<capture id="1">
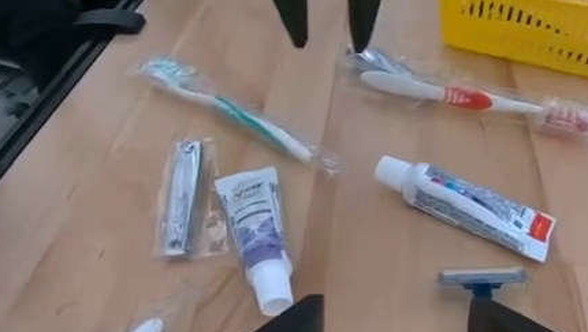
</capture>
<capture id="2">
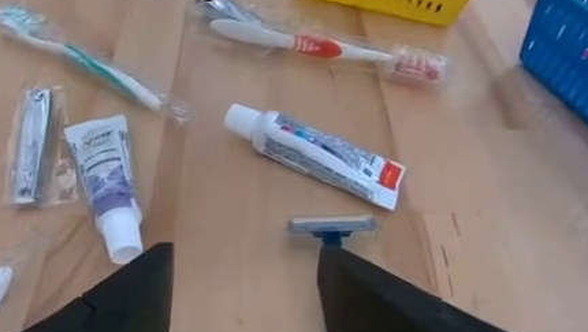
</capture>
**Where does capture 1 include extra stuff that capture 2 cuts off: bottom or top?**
top

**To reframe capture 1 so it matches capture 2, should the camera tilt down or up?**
down

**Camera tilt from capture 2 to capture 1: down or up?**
up

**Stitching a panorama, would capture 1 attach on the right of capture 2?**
no

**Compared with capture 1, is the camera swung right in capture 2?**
yes

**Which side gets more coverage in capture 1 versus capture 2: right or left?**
left

